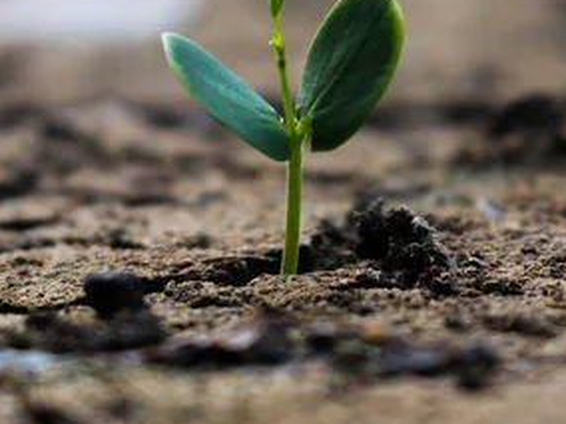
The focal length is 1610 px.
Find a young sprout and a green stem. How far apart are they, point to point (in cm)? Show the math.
Young sprout: at (321, 84), depth ~ 21.8 cm
Green stem: at (293, 162), depth ~ 21.7 cm
Gap across the image ~ 1.1 cm
Depth gap = 21.8 - 21.7 = 0.1 cm
Distance = sqrt(gap across the image**2 + depth gap**2) = sqrt(1.1**2 + 0.1**2) = 1.1 cm
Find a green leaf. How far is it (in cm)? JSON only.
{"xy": [349, 64], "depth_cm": 21.6}
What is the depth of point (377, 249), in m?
0.233
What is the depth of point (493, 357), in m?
0.195
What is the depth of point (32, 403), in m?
0.190
